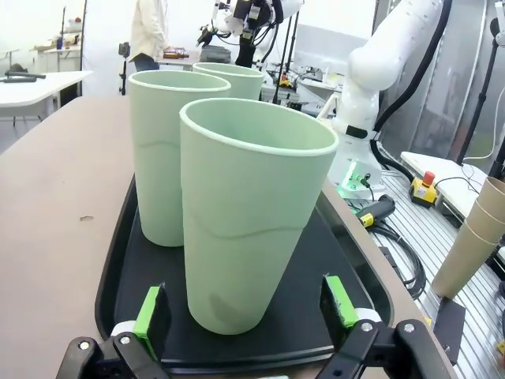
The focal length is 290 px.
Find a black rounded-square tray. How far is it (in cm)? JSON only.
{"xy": [289, 337], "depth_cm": 21.0}
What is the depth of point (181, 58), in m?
1.877
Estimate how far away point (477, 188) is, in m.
0.848
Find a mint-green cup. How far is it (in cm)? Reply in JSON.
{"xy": [256, 158], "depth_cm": 11.5}
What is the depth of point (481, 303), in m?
0.442
